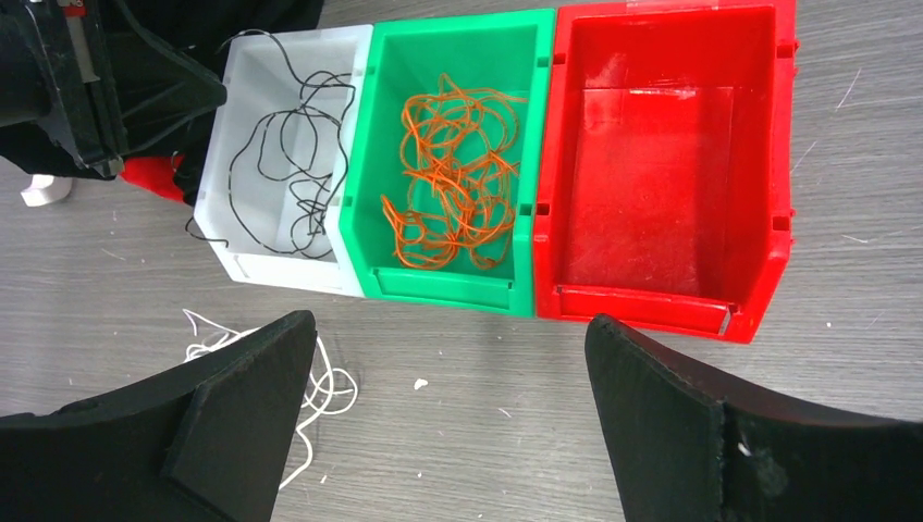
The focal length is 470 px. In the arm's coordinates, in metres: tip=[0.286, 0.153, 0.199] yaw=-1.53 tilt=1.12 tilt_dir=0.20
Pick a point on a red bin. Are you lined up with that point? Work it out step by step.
Red bin: pixel (662, 239)
Going straight down, the gripper lands at: (539, 349)
Gap right in the image ≈ 0.084 m
Gap up in the image ≈ 0.069 m
Image right, in the arm's axes = (cos(yaw), sin(yaw)) = (cos(-1.53), sin(-1.53)) = (0.041, -0.999)
Image up, in the arm's axes = (-sin(yaw), cos(yaw)) = (0.999, 0.041)
Move = gap right * image right + gap up * image up = 0.084 * (0.041, -0.999) + 0.069 * (0.999, 0.041) = (0.072, -0.081) m
Target = tip + move = (0.286, 0.153) + (0.072, -0.081) = (0.358, 0.072) m
Length of the move = sqrt(0.072^2 + (-0.081)^2) = 0.108 m
Lined up (within 0.02 m)? 0.108 >= 0.02, so no
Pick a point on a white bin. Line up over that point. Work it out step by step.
White bin: pixel (328, 49)
Going straight down, the gripper lands at: (539, 349)
Gap right in the image ≈ -0.128 m
Gap up in the image ≈ 0.209 m
Image right, in the arm's axes = (cos(yaw), sin(yaw)) = (cos(-1.53), sin(-1.53)) = (0.041, -0.999)
Image up, in the arm's axes = (-sin(yaw), cos(yaw)) = (0.999, 0.041)
Move = gap right * image right + gap up * image up = -0.128 * (0.041, -0.999) + 0.209 * (0.999, 0.041) = (0.204, 0.136) m
Target = tip + move = (0.286, 0.153) + (0.204, 0.136) = (0.490, 0.289) m
Length of the move = sqrt(0.204^2 + 0.136^2) = 0.245 m
Lined up before moving (within 0.02 m)? 0.245 >= 0.02, so no
